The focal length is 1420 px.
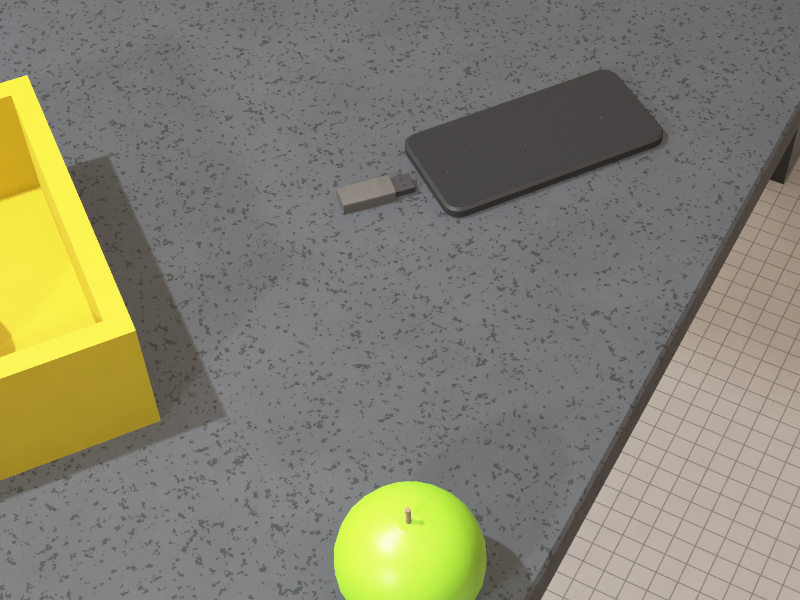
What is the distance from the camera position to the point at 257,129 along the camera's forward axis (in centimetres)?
86.5

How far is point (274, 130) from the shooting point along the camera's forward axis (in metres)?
0.864

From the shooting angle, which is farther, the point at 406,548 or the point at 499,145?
the point at 499,145

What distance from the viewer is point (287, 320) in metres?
0.770

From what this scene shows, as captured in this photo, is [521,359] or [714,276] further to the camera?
[714,276]

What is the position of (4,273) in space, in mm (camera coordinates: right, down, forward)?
(-221, -15, 793)

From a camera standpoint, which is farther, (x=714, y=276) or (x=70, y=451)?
(x=714, y=276)

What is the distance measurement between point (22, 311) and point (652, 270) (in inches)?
13.64

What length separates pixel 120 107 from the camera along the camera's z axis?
2.891 feet

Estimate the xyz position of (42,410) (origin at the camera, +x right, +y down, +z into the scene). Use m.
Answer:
(-0.172, 0.053, 0.685)

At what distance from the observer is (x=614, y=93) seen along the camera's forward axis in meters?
0.865

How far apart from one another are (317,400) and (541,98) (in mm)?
252

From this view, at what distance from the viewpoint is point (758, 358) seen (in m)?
1.836

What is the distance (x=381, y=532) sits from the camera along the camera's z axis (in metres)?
0.615

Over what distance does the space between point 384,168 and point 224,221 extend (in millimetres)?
100

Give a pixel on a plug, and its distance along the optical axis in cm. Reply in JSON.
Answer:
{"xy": [373, 192], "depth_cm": 81.7}

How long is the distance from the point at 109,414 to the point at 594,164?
31.6 cm

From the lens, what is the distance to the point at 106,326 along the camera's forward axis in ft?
2.213
